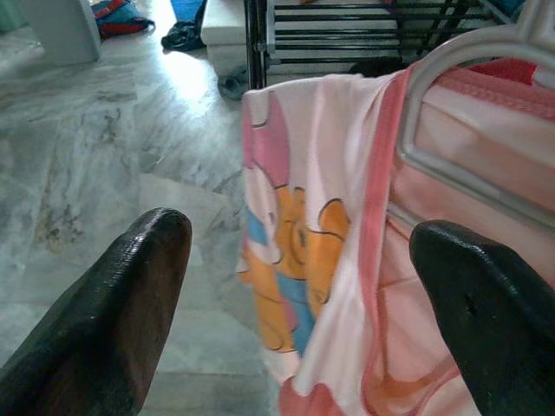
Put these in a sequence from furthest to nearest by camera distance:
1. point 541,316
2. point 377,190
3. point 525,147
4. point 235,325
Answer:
point 235,325, point 377,190, point 525,147, point 541,316

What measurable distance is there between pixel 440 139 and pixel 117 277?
13.9 centimetres

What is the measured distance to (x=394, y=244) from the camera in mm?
189

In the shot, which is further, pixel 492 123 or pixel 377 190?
pixel 377 190

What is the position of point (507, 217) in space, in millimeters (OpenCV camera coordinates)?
(91, 4, 138)

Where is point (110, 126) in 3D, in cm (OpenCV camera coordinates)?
(-56.1, -26.6, 114.9)

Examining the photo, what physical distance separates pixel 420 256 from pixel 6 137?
138.7 centimetres

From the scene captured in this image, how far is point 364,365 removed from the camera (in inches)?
8.19

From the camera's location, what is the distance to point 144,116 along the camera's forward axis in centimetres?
118.7

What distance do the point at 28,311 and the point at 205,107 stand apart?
80.3 cm

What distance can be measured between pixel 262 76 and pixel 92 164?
0.694m

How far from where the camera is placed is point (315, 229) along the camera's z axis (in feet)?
0.857

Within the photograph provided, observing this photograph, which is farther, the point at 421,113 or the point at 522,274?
the point at 421,113

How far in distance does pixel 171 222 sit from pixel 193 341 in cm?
70.1

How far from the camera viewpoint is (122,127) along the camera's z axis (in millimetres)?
1147

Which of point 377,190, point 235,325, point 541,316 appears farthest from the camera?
point 235,325

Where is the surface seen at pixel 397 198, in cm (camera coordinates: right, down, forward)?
(6.1, -0.5, 18.0)

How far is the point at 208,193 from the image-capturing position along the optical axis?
968 millimetres

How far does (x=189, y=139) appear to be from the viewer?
1.117m

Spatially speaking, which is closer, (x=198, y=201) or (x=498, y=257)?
(x=498, y=257)

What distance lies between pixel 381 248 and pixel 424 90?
0.274ft

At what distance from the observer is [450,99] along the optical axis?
0.463ft

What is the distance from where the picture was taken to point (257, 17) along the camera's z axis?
55.9 cm
